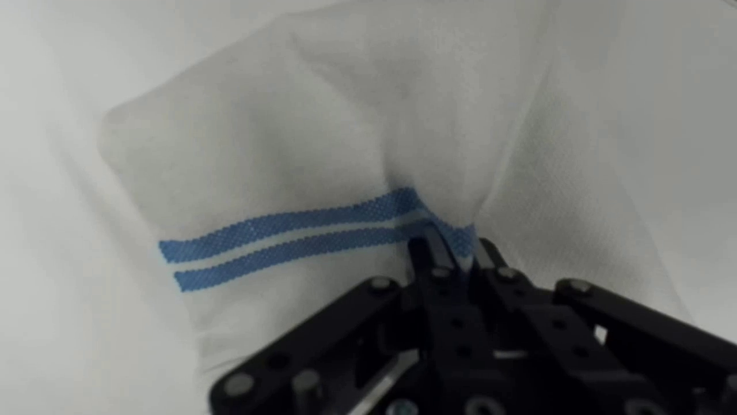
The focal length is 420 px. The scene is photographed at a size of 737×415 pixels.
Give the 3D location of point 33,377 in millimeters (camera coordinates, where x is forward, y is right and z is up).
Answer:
(226, -180, -90)

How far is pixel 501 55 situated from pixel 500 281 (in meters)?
0.078

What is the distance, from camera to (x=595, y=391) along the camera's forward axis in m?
0.076

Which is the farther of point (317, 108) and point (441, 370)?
point (317, 108)

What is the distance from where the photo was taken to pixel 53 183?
0.615 feet

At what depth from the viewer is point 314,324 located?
10.3 centimetres

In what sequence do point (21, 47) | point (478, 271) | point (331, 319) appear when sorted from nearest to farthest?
point (331, 319) < point (478, 271) < point (21, 47)

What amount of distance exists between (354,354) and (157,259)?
0.135 meters

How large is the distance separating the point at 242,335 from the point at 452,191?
109 millimetres

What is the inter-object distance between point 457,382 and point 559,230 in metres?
0.106

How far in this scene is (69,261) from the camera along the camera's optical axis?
20.1cm

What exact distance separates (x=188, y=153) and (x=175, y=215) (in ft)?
0.088

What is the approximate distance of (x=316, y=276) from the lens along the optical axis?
0.177 m

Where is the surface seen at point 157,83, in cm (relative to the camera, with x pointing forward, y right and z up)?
(16.4, -8.3, 4.9)

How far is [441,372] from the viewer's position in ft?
0.272

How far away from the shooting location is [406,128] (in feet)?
0.521

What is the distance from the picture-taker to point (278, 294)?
179mm

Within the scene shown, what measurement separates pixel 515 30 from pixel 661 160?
0.074 meters

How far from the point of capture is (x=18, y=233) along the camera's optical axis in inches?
7.76

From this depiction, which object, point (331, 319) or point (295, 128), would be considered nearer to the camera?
point (331, 319)

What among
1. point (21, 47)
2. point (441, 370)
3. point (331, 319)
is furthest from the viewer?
point (21, 47)

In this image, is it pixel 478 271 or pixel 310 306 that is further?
pixel 310 306

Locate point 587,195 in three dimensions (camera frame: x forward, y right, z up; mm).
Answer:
(159, 81, 5)
